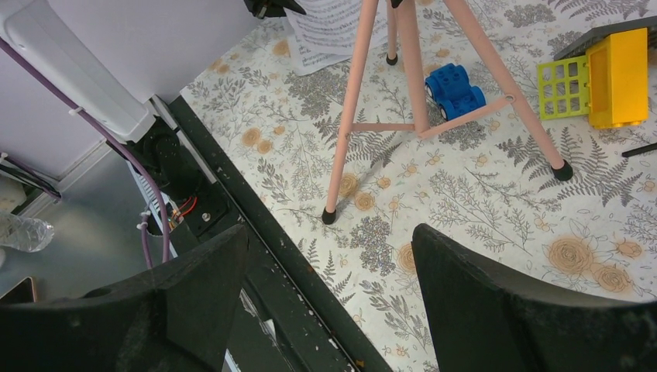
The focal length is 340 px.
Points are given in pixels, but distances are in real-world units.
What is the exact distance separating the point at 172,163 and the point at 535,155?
20.27 inches

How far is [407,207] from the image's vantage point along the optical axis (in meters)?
0.457

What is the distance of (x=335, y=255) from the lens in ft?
1.507

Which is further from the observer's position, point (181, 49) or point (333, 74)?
point (181, 49)

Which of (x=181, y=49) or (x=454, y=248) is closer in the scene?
(x=454, y=248)

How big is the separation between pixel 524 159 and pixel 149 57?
0.735 m

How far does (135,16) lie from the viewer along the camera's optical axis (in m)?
0.644

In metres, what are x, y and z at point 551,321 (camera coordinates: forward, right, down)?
(0.055, 0.036, 0.022)

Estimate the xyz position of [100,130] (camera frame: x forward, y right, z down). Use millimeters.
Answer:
(446, -311, -80)

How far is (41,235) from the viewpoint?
64.3 centimetres

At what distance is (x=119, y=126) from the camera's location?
437 millimetres

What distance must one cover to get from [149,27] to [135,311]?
772 millimetres

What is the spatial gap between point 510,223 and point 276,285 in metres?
0.316

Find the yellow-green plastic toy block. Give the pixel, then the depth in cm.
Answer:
[574,89], 43.7 cm

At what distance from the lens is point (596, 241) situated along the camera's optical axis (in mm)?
370

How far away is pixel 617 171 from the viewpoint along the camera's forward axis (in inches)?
15.51

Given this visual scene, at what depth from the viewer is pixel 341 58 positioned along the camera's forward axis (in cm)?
62.1

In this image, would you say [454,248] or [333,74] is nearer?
[454,248]
